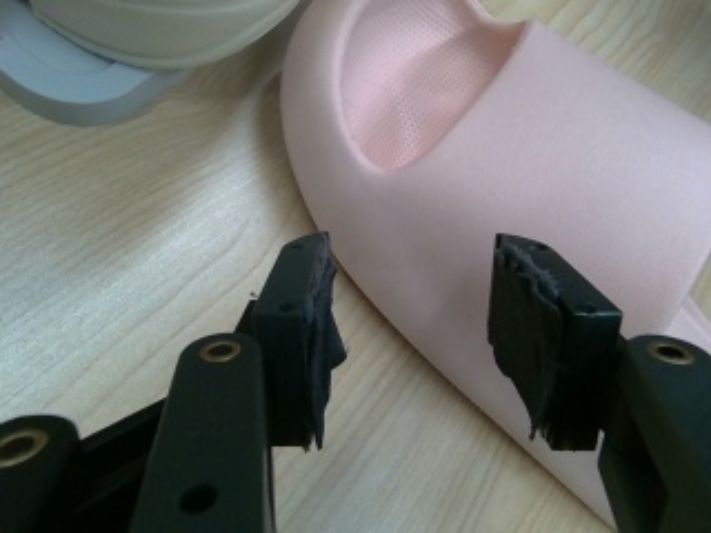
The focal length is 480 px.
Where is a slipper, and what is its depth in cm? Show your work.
Pixel: (469, 134)
Edge pixels: (417, 347), (648, 92)
Apparent size = √((648 − 417)² + (347 − 92)²) = 344 px
Physical size ≈ 10.2 cm
Distance = focal length × physical size / apparent size = 480 × 10.2 / 344 = 14.2 cm
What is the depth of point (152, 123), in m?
0.150
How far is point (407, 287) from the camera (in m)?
0.143
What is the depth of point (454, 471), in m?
0.158
